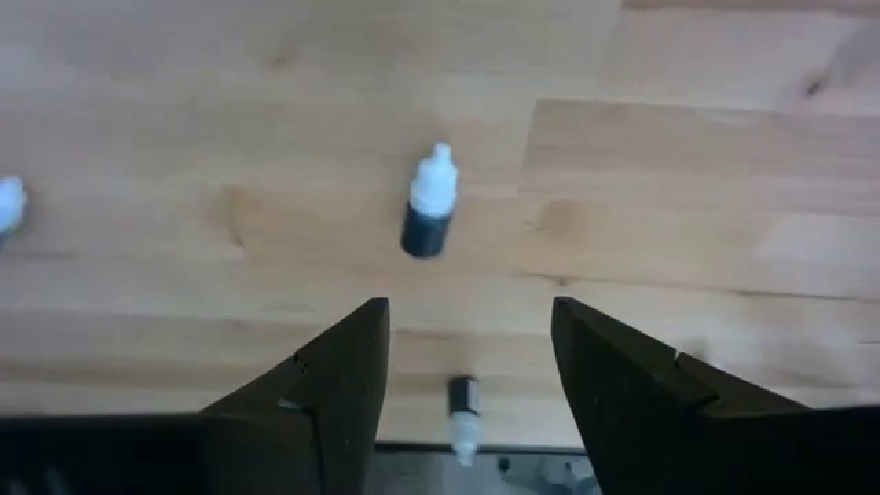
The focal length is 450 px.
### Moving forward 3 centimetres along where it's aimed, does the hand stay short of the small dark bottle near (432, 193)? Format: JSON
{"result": true}

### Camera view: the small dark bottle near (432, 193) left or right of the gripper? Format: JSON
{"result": "left"}

